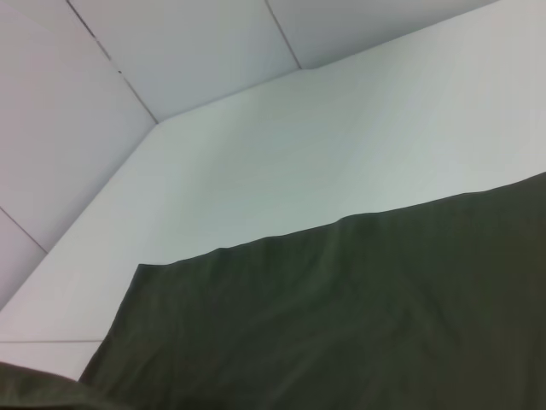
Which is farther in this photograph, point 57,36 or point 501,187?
point 57,36

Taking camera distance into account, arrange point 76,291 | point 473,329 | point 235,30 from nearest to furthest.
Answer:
point 473,329
point 76,291
point 235,30

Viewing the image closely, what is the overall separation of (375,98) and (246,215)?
251mm

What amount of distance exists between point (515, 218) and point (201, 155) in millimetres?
592

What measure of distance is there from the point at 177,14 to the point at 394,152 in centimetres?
57.5

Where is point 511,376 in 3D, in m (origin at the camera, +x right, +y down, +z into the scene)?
(0.148, 0.107, 0.331)

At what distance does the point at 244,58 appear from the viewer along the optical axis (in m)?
0.99

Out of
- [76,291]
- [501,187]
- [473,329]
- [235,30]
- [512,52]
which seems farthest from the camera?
[235,30]

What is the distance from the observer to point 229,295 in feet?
1.81

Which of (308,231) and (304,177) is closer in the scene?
(308,231)

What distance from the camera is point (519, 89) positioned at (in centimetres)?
57.1

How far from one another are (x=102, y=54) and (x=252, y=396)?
2.878ft

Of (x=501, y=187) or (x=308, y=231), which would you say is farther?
(x=308, y=231)

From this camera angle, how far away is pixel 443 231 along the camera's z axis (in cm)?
45.9

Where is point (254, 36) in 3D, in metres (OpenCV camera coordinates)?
(-0.042, -0.314, 0.953)

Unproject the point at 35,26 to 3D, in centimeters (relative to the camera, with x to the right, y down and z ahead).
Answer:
(-45.2, -33.8, 97.4)

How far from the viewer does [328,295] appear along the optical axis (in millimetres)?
477

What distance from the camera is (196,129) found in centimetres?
102.6

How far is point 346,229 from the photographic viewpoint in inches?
21.06

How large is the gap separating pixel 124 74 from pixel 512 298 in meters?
0.96

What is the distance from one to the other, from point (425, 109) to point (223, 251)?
303 millimetres

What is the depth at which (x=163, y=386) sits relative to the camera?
0.50 metres

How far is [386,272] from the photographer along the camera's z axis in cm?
45.9
